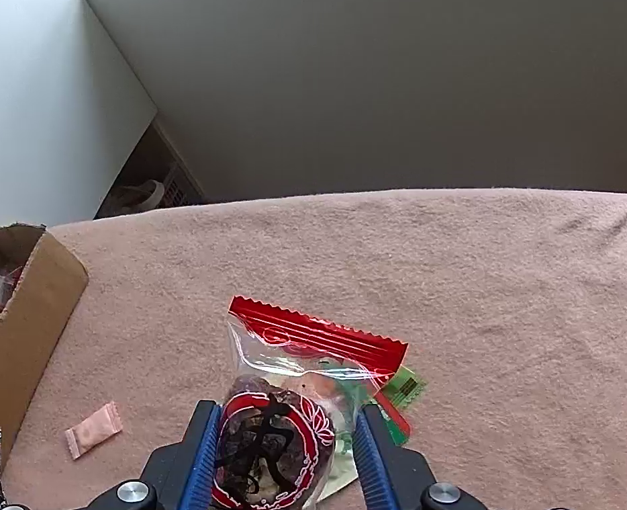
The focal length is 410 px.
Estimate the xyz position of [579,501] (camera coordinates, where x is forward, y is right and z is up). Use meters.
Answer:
(0.138, 0.128, -0.108)

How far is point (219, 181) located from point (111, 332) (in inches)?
27.16

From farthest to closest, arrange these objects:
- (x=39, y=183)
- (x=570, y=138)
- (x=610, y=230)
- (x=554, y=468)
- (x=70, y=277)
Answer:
(x=570, y=138), (x=39, y=183), (x=70, y=277), (x=610, y=230), (x=554, y=468)

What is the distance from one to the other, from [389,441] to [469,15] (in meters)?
0.641

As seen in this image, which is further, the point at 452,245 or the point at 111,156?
the point at 111,156

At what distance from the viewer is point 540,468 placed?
0.507ft

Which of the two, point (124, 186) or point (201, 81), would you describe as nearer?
point (201, 81)

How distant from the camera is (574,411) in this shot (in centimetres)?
16.4

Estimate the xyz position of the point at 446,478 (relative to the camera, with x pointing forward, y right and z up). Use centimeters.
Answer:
(16.6, 6.4, -10.2)

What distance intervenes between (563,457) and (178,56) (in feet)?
2.553

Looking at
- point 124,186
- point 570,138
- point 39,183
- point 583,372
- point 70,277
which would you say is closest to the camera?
point 583,372

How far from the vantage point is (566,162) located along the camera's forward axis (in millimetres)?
687

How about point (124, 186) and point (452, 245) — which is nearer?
point (452, 245)

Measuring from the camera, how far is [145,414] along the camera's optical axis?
22.8 centimetres

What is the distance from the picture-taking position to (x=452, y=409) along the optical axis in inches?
7.30

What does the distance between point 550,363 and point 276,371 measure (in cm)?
15.2

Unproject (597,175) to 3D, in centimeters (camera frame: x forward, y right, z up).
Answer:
(68.6, 57.4, 18.0)

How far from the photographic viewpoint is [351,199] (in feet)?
0.932

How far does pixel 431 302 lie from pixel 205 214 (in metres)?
0.187

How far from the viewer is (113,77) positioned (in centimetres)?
65.2

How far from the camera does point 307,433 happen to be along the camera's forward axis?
0.102m

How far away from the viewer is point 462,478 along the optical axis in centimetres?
16.4

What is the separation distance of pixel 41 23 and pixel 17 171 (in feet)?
0.845
